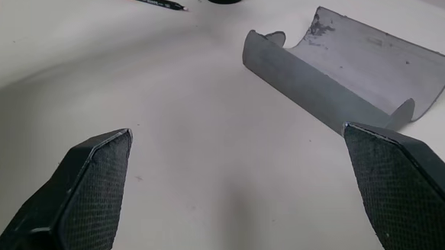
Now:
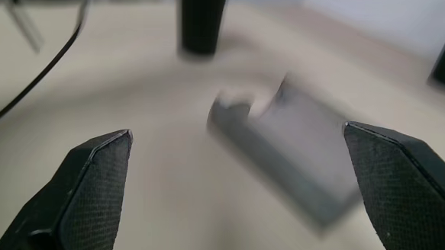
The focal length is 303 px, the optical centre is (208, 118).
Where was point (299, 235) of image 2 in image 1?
[345, 147]
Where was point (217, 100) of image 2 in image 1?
[252, 30]
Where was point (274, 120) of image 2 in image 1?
[311, 50]
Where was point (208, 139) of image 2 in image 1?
[246, 71]
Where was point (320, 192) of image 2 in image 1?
[364, 103]
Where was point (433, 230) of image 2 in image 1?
on the gripper
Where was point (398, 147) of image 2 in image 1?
on the gripper
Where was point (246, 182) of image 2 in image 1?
[287, 106]
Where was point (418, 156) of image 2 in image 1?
on the gripper
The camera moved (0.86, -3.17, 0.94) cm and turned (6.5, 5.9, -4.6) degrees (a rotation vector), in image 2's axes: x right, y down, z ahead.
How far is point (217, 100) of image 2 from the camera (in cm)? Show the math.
In image 1: (252, 30)
Lens distortion: small
With the camera's turn undone = (252, 30) rotated by (-6.5, -5.9, 4.6) degrees = (225, 69)
Disparity in y = 69 - 100 = -31 px
Pixels from centre = 69 - 118 = -49 px
Depth = (focal length · move down - pixels from centre · move ahead) / disparity = (303 · (-3.17) - (-49) · 0.94) / (-31) = (-960.51 - (-46.06)) / (-31) = -914.45 / (-31) = 29.5 cm
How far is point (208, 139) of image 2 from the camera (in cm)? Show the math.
In image 1: (246, 71)
Lens distortion: small
With the camera's turn undone = (246, 71) rotated by (-6.5, -5.9, 4.6) degrees = (217, 108)
Disparity in y = 108 - 139 = -31 px
Pixels from centre = 108 - 118 = -10 px
Depth = (focal length · move down - pixels from centre · move ahead) / disparity = (303 · (-3.17) - (-10) · 0.94) / (-31) = (-960.51 - (-9.4)) / (-31) = -951.11 / (-31) = 30.7 cm
